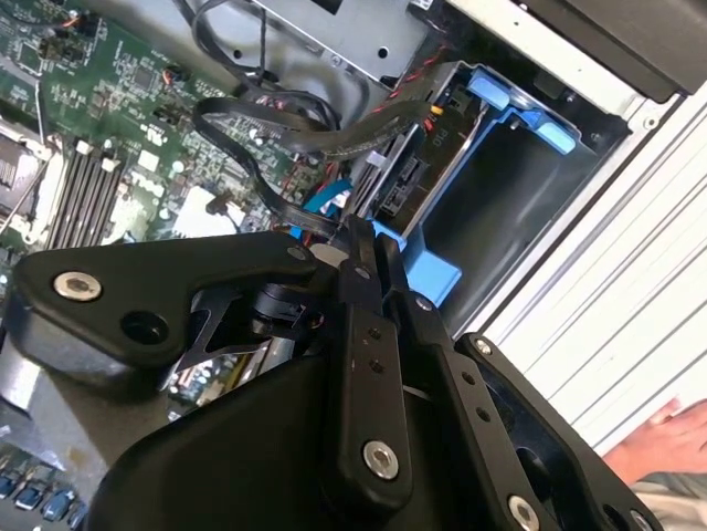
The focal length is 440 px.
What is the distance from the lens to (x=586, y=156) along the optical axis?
0.18 m

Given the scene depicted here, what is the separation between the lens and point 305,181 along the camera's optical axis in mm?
329

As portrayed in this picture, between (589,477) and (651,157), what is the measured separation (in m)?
0.30

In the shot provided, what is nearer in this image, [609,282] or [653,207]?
[653,207]

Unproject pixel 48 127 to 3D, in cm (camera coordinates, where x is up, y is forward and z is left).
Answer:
(10.2, 32.6, 22.9)

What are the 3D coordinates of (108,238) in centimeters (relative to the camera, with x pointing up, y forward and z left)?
(2.1, 36.0, 20.1)

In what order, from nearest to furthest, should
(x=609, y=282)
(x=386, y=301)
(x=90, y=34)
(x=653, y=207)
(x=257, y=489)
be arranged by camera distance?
(x=257, y=489)
(x=386, y=301)
(x=90, y=34)
(x=653, y=207)
(x=609, y=282)

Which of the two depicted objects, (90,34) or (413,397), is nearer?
(413,397)

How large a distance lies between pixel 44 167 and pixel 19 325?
1.125ft

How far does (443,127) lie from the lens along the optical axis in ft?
0.58

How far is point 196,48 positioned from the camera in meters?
0.31

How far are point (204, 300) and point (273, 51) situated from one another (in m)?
0.27

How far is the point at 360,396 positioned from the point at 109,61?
0.33m

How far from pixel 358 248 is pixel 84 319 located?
0.09 m

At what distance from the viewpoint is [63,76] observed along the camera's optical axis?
31.2cm

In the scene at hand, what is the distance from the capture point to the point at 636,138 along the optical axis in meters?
0.16

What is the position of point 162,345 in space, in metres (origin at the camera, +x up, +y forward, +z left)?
(-0.013, 0.069, 0.030)

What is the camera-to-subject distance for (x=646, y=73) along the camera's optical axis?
151mm

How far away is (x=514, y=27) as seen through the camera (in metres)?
0.15

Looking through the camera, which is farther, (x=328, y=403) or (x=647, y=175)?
(x=647, y=175)

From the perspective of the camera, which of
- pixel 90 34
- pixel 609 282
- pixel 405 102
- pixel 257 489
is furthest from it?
pixel 609 282

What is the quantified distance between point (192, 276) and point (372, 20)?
180 mm

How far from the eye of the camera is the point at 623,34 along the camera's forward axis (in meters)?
0.15
